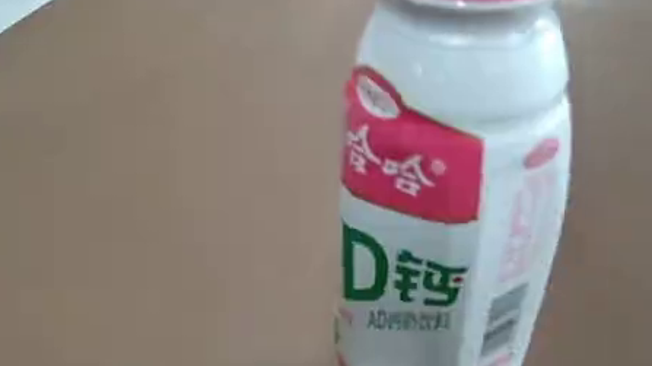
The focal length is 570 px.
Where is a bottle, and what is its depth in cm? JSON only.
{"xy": [457, 149], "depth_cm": 11.7}
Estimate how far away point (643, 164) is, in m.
0.361
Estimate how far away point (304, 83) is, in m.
0.441
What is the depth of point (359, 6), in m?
0.554
